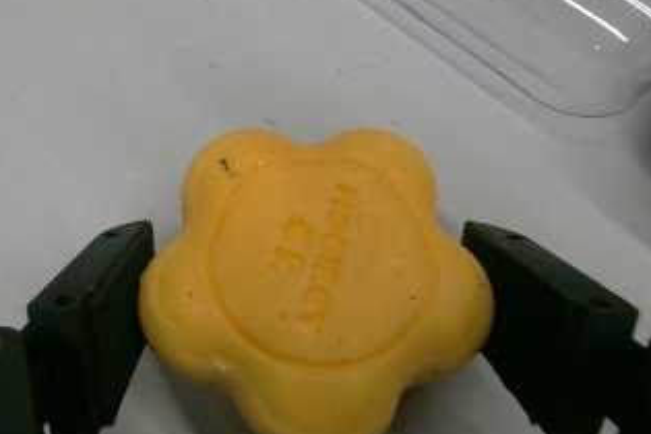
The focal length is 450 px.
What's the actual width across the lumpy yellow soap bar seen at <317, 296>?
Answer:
~5.8 centimetres
